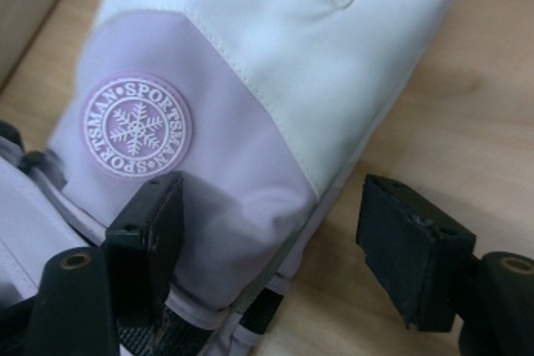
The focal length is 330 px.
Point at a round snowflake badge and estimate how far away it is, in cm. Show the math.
Position in the image: (138, 128)
Endpoints: (82, 127), (191, 127)
Size in pixels = 191 - 82 = 109 px
True size ≈ 3.2 cm
Distance = focal length × true size / size in pixels = 330 × 3.2 / 109 = 9.7 cm
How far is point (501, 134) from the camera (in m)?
0.12
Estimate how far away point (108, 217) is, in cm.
9.5
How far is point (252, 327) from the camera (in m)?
0.11
